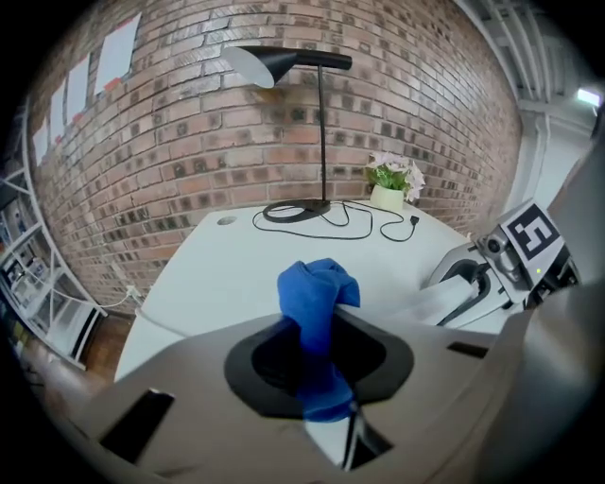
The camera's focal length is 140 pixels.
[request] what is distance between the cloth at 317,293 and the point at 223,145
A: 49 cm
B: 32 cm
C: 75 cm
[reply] A
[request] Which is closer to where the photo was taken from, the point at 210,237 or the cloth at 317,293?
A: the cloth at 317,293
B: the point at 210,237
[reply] A
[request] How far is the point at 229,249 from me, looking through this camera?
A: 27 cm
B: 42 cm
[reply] A
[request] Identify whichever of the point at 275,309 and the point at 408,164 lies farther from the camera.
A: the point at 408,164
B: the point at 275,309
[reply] A
